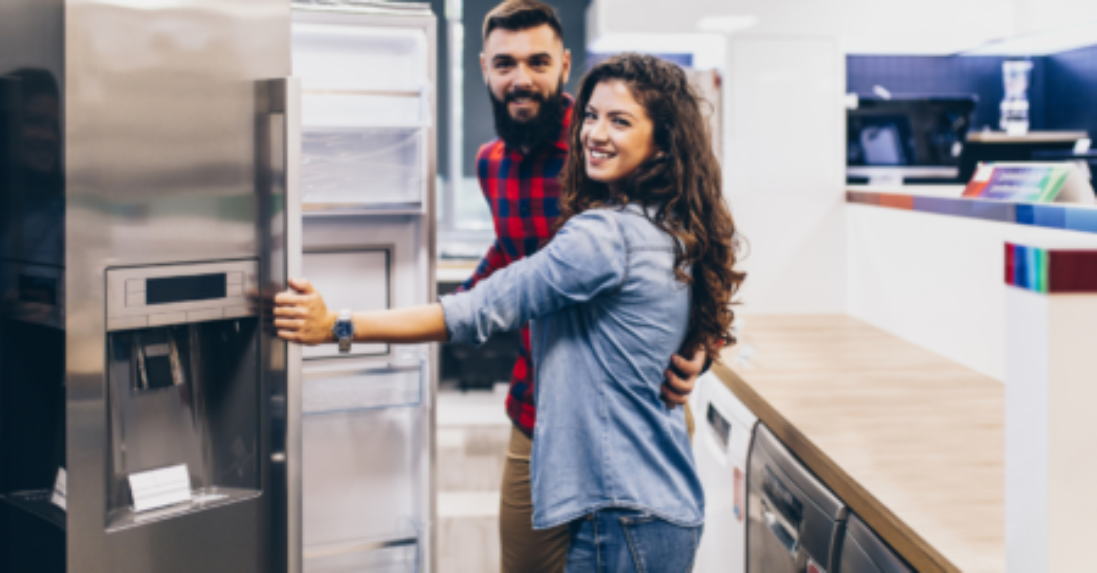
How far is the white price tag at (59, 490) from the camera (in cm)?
135.2
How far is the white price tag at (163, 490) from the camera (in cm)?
139.7
